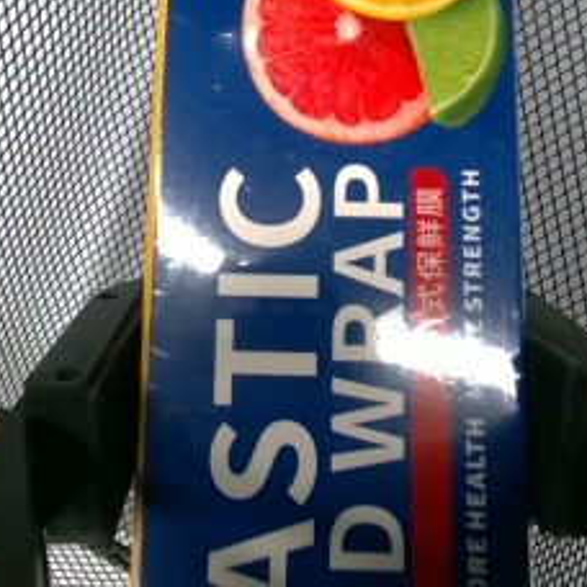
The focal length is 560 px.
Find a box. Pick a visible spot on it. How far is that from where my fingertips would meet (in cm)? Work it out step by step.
Where the fingertips would meet: at (305, 320), depth ~ 11.2 cm
Box: at (335, 289), depth ~ 8.0 cm
Forward = object depth - fingertip depth = 8.0 - 11.2 = -3.2 cm
Right of the fingertips ~ 0.2 cm
Down from the fingertips ~ -0.7 cm
Total distance = sqrt(forward**2 + right**2 + down**2) = sqrt((-3.2)**2 + 0.2**2 + (-0.7)**2) = 3.3 cm
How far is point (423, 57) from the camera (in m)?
0.083
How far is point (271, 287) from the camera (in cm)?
8.0
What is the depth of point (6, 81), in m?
0.207
